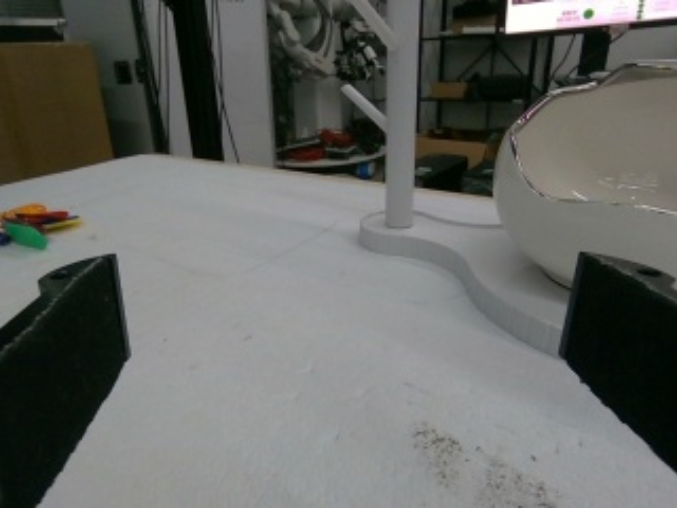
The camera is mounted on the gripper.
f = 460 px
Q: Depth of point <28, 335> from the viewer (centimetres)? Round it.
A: 6 centimetres from the camera.
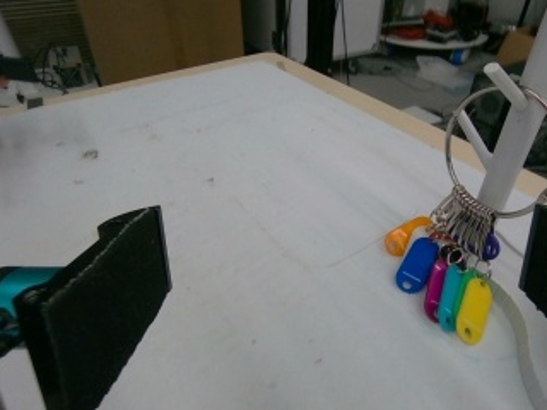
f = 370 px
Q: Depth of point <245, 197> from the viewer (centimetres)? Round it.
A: 37 centimetres from the camera.
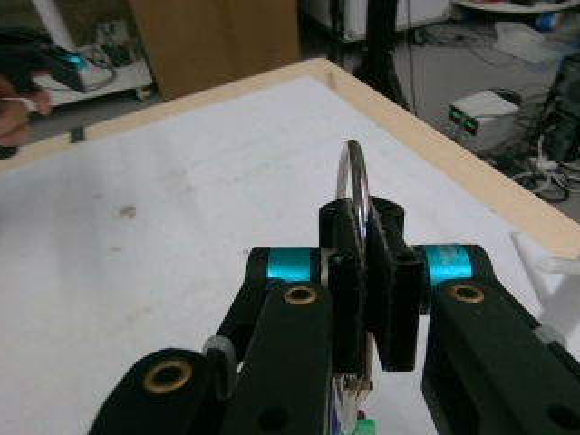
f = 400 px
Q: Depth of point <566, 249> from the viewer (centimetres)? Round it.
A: 38 centimetres from the camera.
